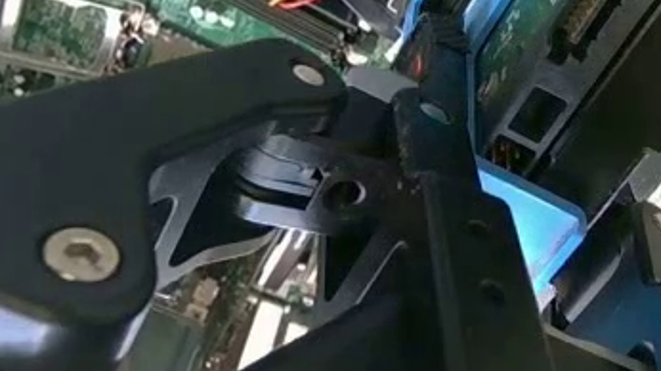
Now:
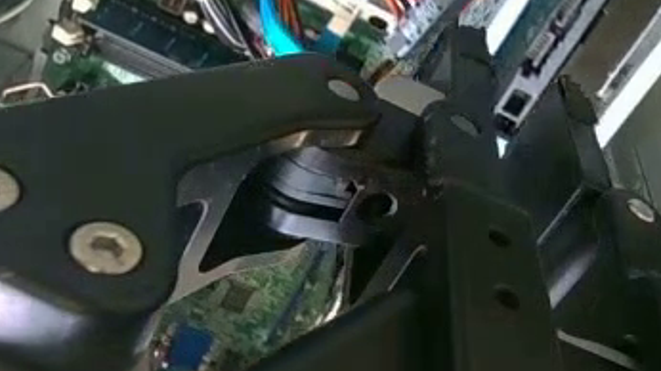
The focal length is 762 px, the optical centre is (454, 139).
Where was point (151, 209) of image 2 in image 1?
on the gripper
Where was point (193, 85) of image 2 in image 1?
on the gripper
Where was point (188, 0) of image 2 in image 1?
out of view
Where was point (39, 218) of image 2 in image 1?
on the gripper
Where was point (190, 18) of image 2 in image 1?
out of view
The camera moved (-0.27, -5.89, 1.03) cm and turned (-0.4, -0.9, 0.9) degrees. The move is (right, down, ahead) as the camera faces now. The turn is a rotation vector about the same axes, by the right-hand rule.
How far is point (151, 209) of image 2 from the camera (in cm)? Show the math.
In image 1: it moves with the camera, so can't triangulate
Estimated depth ~ 7.5 cm
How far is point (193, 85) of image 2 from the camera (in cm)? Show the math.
In image 1: it moves with the camera, so can't triangulate
Estimated depth ~ 9.5 cm
